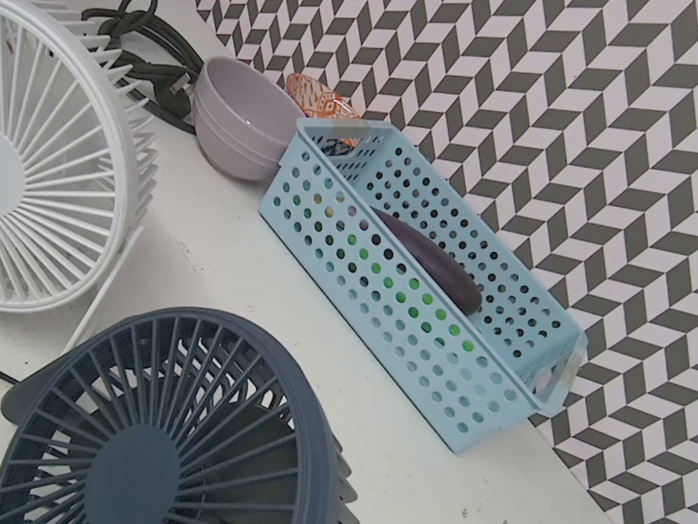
**Question:** depth from camera for the spot at pixel (436,2)
Give it in inches.
**Answer:** 24.0 inches

**Question:** How far does the spot at pixel (342,235) lie from the point of view of this shot in inches?
**Answer:** 17.9 inches

**Question:** distance from camera to the spot at pixel (364,53) in inches?
**Answer:** 25.6 inches

